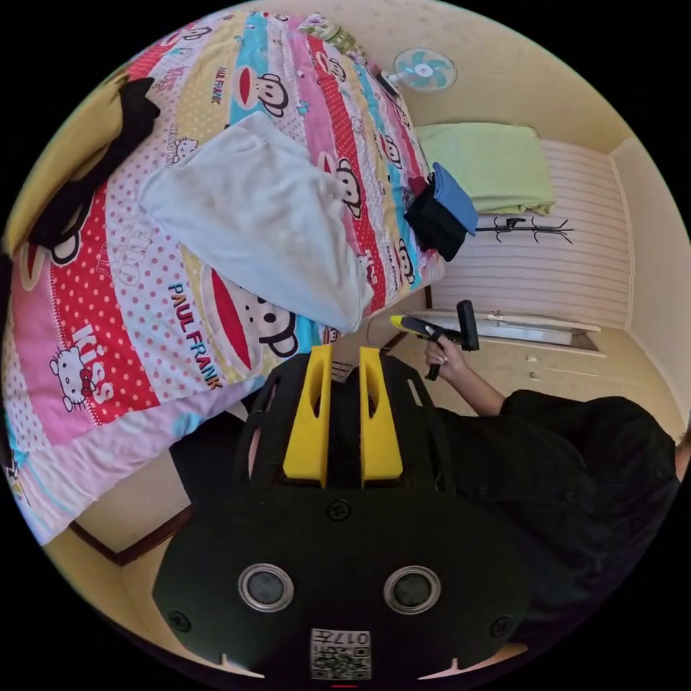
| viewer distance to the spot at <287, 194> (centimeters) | 30.6 |
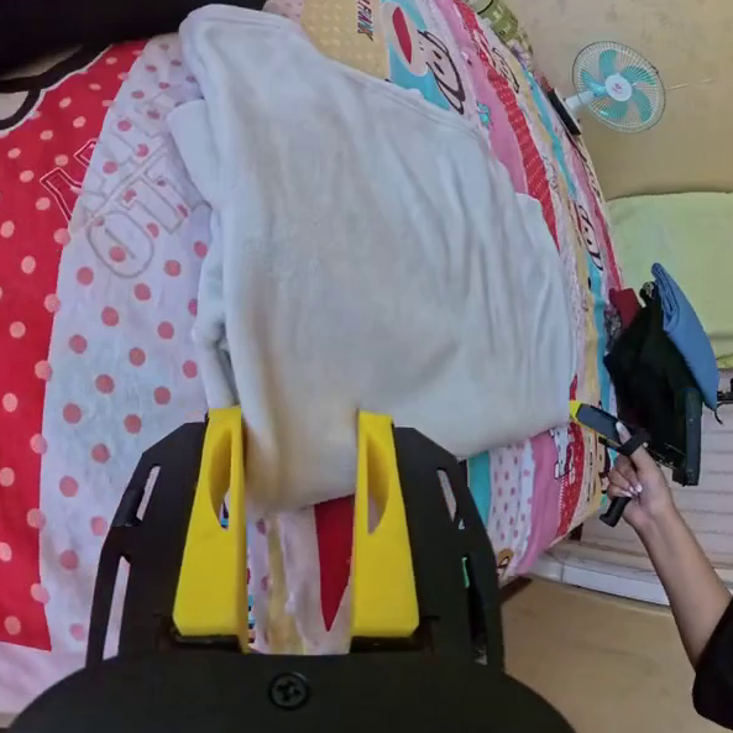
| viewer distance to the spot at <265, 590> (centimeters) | 16.1 |
